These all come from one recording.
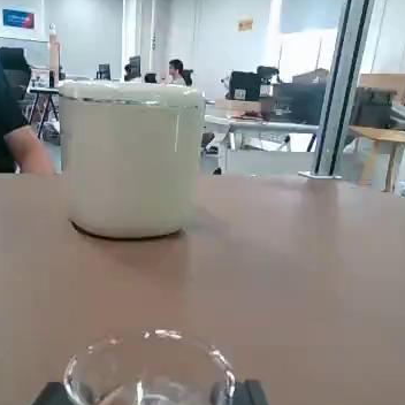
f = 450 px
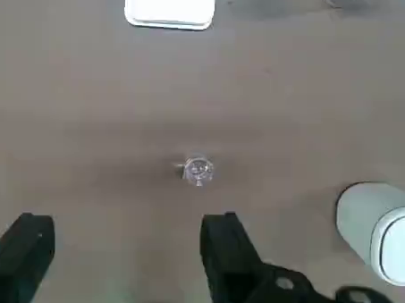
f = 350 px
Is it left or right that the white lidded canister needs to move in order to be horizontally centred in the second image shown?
left
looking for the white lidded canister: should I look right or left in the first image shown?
left
